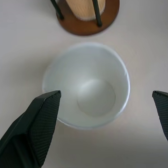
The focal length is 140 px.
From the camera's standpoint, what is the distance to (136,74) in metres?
0.198

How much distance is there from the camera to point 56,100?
0.097 metres

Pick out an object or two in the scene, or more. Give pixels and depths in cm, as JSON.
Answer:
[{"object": "cup", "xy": [88, 87], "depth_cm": 20.1}]

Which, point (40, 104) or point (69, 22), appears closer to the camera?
point (40, 104)

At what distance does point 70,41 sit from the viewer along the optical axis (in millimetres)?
228

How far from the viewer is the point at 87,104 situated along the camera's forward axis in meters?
0.198

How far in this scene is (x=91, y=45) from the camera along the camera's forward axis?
12.5 cm

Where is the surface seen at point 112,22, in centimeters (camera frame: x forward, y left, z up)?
(21.9, -4.6, 9.9)

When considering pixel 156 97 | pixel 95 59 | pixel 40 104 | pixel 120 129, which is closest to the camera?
pixel 40 104

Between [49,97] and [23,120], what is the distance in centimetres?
2.1

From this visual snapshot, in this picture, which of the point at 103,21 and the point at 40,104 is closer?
the point at 40,104

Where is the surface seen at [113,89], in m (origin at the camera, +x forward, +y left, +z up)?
(0.192, -0.042, -0.008)

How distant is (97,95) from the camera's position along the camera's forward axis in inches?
7.79

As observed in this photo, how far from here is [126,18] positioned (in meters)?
0.217

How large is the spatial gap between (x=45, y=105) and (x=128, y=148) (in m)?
0.147

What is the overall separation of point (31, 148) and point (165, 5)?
0.862 ft

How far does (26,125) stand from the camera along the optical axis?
0.062 m

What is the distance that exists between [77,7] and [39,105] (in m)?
0.177
